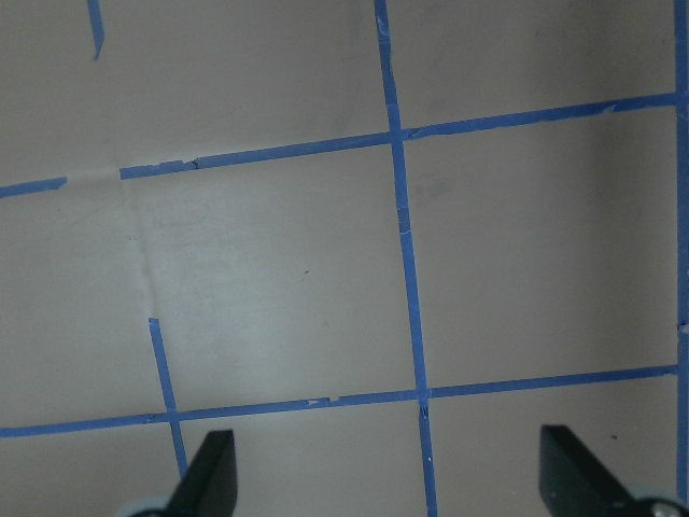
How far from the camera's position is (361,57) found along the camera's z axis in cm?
42.0

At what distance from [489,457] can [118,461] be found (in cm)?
37.2

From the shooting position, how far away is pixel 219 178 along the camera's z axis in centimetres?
44.7

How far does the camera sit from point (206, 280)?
18.37 inches

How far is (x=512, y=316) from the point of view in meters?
0.456

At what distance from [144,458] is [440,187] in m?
0.397

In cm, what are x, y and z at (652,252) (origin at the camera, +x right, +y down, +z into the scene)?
(26.8, -0.5, 43.7)

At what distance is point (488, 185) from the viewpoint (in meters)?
0.434

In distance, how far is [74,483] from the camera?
0.519m

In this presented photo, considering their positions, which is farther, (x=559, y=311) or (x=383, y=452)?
(x=383, y=452)

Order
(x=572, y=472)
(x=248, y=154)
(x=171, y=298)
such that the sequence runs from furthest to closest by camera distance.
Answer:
(x=171, y=298), (x=248, y=154), (x=572, y=472)

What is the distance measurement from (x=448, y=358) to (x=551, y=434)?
1.099ft

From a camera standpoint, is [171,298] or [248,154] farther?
[171,298]

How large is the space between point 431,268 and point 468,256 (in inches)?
1.37

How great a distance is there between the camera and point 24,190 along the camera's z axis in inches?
18.10

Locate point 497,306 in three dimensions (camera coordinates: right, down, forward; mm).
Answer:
(137, 43, 455)

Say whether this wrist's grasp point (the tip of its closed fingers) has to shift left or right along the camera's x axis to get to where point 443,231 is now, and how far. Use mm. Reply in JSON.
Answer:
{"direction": "right", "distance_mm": 74}

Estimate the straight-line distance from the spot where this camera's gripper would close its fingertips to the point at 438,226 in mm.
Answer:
305

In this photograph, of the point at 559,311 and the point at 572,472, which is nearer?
the point at 572,472

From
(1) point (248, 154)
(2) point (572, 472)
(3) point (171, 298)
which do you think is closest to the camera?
(2) point (572, 472)

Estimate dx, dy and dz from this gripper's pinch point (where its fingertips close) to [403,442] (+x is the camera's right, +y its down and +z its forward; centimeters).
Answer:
(4.3, 12.1, 32.6)

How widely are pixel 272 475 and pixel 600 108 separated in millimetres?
454

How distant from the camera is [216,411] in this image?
492 mm

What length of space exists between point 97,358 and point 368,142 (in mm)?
333

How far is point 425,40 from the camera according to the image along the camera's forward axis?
0.414 meters

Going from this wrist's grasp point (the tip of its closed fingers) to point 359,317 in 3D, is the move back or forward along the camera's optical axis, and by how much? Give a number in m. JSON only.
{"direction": "forward", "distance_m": 0.305}

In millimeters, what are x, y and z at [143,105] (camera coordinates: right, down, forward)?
(-178, -135, 439)
